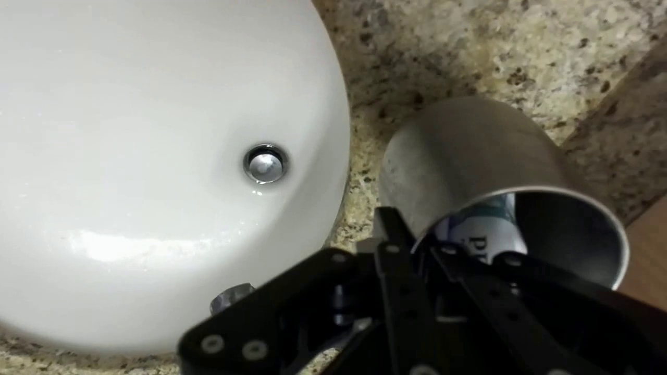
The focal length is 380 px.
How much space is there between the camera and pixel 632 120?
242 millimetres

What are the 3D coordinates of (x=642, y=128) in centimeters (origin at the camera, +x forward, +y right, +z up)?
(23.4, 18.9, 3.7)

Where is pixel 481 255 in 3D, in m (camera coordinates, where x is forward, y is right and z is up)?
(0.148, 0.057, -0.026)

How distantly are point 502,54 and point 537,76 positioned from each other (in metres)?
0.032

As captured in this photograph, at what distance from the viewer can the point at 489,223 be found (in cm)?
15.2

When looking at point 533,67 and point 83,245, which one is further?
point 83,245

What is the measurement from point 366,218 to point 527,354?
23.0 cm

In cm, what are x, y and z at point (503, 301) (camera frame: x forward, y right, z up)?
(9.4, 4.2, -2.8)

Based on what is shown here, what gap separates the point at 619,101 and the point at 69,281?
1.642 ft

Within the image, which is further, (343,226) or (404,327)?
(343,226)

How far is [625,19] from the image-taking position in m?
0.237

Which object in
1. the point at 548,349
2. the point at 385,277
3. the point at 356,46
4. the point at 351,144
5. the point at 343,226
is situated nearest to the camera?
the point at 548,349

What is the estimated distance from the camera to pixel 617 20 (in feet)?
0.778

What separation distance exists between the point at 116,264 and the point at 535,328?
0.412 meters

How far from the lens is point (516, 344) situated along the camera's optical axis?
7.8 centimetres

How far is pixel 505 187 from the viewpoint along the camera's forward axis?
13.3 cm

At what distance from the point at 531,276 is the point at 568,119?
20.6cm

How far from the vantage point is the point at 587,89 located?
0.260 meters

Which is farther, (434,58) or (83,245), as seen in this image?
(83,245)

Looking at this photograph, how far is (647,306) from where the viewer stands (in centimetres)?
10.0

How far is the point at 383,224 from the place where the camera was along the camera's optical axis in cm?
15.3

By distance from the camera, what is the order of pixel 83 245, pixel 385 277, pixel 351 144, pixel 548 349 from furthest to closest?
pixel 83 245, pixel 351 144, pixel 385 277, pixel 548 349

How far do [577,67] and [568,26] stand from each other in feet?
0.096
